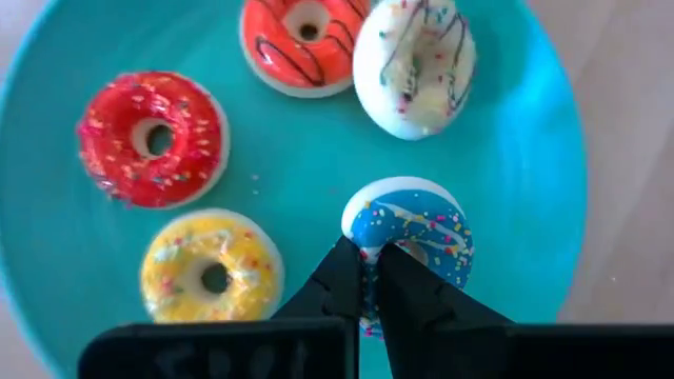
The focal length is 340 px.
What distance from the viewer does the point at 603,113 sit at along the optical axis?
0.449 ft

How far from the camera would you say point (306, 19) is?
11.8 centimetres

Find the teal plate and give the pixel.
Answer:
(548, 158)

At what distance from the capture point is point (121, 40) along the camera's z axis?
124 mm

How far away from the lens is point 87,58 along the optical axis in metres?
0.120

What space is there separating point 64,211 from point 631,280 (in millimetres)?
214

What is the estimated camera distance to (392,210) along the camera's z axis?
98 millimetres

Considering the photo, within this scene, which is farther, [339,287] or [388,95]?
[388,95]

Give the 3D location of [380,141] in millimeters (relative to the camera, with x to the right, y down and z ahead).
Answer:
(16, -20, 132)

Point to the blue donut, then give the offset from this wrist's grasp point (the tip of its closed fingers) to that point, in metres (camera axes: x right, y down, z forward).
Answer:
[414, 232], offset (0.012, -0.007, -0.009)

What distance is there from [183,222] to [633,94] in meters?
0.181

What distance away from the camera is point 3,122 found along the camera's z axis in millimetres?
108

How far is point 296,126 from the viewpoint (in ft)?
0.434

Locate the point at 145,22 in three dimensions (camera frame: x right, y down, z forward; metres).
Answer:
(-0.072, -0.063, 0.126)

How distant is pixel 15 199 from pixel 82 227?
20mm

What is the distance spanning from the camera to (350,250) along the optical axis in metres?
0.094

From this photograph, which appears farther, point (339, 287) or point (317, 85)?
point (317, 85)

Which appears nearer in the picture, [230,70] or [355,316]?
[355,316]

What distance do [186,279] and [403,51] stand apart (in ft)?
0.337
